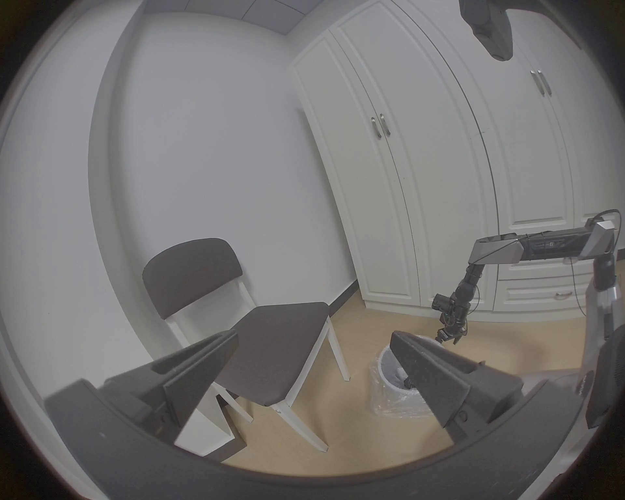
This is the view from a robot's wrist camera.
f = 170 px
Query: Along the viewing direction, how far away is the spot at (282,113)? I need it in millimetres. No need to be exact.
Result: 986
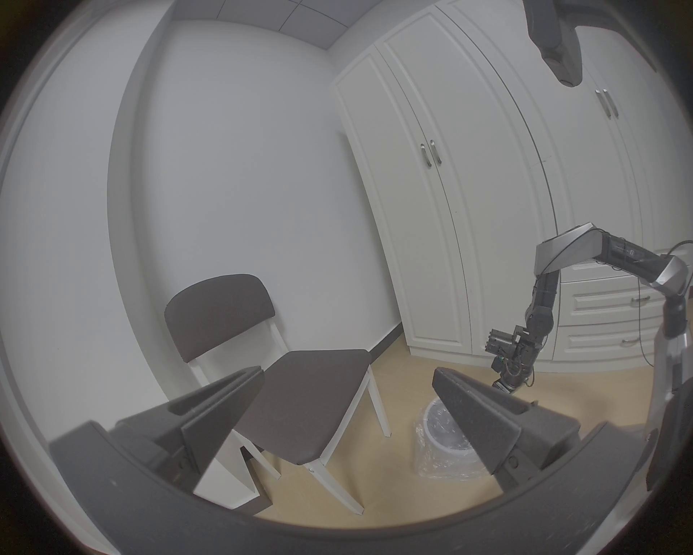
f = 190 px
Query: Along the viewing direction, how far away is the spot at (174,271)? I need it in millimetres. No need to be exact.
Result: 537
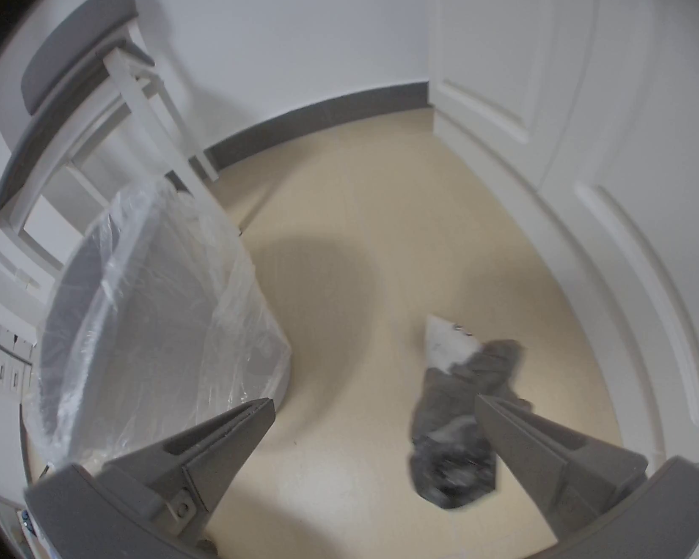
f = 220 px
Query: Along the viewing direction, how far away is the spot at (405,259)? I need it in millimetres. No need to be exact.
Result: 334
